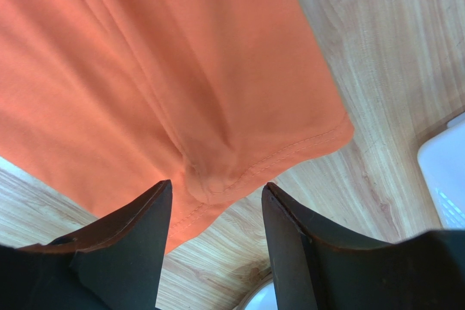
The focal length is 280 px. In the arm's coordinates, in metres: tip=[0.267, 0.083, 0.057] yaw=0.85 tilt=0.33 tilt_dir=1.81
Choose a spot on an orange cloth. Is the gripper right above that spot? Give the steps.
Orange cloth: at (123, 95)
Where the gripper would land: (204, 145)
Gap right in the image ≈ -0.044 m
Gap up in the image ≈ 0.037 m
Image right, in the arm's axes = (cos(yaw), sin(yaw)) = (cos(0.85), sin(0.85)) = (0.660, 0.751)
Image up, in the arm's axes = (-sin(yaw), cos(yaw)) = (-0.751, 0.660)
Move = gap right × image right + gap up × image up = -0.044 × (0.660, 0.751) + 0.037 × (-0.751, 0.660) = (-0.057, -0.009) m
Target = tip + move = (0.267, 0.083) + (-0.057, -0.009) = (0.210, 0.074) m
Distance to move = √((-0.057)² + (-0.009)²) = 0.058 m
Lined up (within 0.02 m)? 0.058 ≥ 0.02, so no
